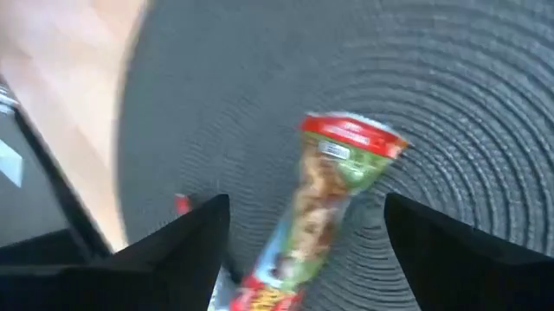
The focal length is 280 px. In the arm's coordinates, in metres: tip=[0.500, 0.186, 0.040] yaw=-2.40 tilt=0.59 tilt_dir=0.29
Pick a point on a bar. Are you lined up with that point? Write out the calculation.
Bar: pixel (333, 173)
Going straight down, the gripper lands at: (312, 201)
Gap right in the picture ≈ 0.008 m
Gap up in the picture ≈ 0.012 m
Picture right, in the arm's axes = (cos(yaw), sin(yaw)) = (cos(-2.40), sin(-2.40)) = (-0.737, -0.675)
Picture up, in the arm's axes = (-sin(yaw), cos(yaw)) = (0.675, -0.737)
Move = gap right × picture right + gap up × picture up = 0.008 × (-0.737, -0.675) + 0.012 × (0.675, -0.737) = (0.002, -0.014) m
Goal = tip + move = (0.500, 0.186) + (0.002, -0.014) = (0.502, 0.172) m
Length of the move = √(0.002² + (-0.014)²) = 0.014 m
Lined up (within 0.02 m)? 0.014 < 0.02, so yes
